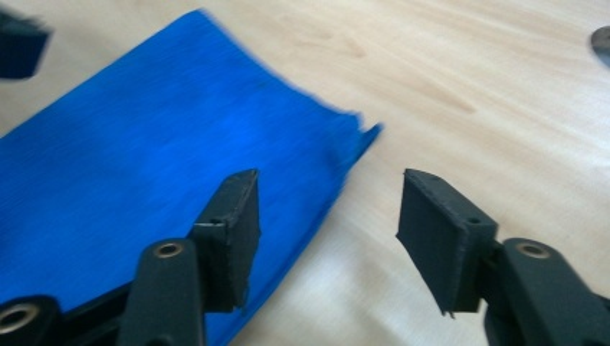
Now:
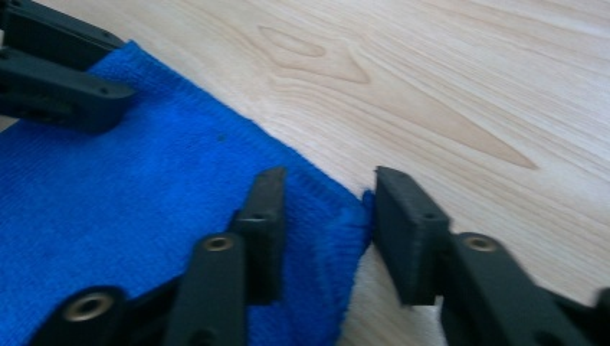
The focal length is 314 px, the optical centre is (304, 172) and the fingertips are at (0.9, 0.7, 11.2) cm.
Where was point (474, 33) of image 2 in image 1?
[436, 28]
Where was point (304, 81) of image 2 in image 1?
[317, 53]
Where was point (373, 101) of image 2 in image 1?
[367, 68]
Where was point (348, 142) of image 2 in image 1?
[351, 91]
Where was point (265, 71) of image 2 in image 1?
[290, 46]
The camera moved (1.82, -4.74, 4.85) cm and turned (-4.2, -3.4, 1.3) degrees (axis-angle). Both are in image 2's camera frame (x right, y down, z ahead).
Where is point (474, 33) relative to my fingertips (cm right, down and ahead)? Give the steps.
In image 1: (436, 28)
Lens distortion: small
Corrected for the turn = (436, 28) rotated by (4.2, 3.4, -1.3) degrees = (460, -9)
Parallax in y = -9 - 33 = -42 px
Pixels from centre = -9 - 172 = -181 px
Depth = (focal length * move down - pixels from centre * move ahead) / parallax = (314 * (-4.74) - (-181) * 4.85) / (-42) = (-1488.36 - (-877.85)) / (-42) = -610.51 / (-42) = 14.5 cm
Right of the camera = (x - centre x) * depth / focal length = (474 - 304) * 14.5 / 314 = 7.9 cm
Down from the camera = (y - centre y) * depth / focal length = (33 - 172) * 14.5 / 314 = -6.4 cm
Offset = (right, down, depth) - fingertips = (7.9, -6.4, 14.5) - (0.9, 0.7, 11.2) = (7.0, -7.1, 3.3) cm
If I closed now, would that point be between the fingertips? no
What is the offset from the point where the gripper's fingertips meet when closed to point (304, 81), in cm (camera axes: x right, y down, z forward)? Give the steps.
In image 1: (317, 53)
Lens distortion: small
Corrected for the turn = (317, 53) rotated by (4.2, 3.4, -1.3) degrees = (333, 25)
Parallax in y = 25 - 81 = -56 px
Pixels from centre = 25 - 172 = -147 px
Depth = (focal length * move down - pixels from centre * move ahead) / parallax = (314 * (-4.74) - (-147) * 4.85) / (-56) = (-1488.36 - (-712.95)) / (-56) = -775.41 / (-56) = 13.8 cm
Right of the camera = (x - centre x) * depth / focal length = (304 - 304) * 13.8 / 314 = 0.0 cm
Down from the camera = (y - centre y) * depth / focal length = (81 - 172) * 13.8 / 314 = -4.0 cm
Offset = (right, down, depth) - fingertips = (0.0, -4.0, 13.8) - (0.9, 0.7, 11.2) = (-0.9, -4.7, 2.6) cm
If I closed now, would that point be between the fingertips? no
